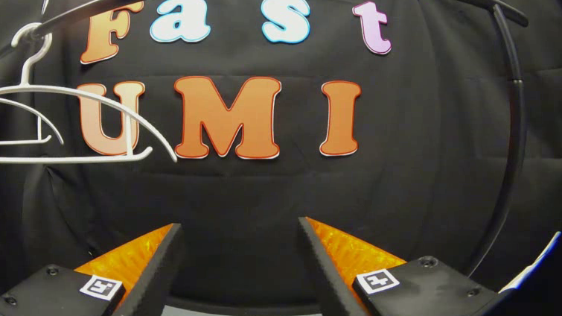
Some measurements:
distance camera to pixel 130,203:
81.0 centimetres
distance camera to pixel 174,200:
83.0 centimetres
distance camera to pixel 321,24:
81.9 centimetres
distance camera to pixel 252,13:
77.0 centimetres
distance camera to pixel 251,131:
82.6 centimetres
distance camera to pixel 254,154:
84.0 centimetres
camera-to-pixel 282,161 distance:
86.3 centimetres
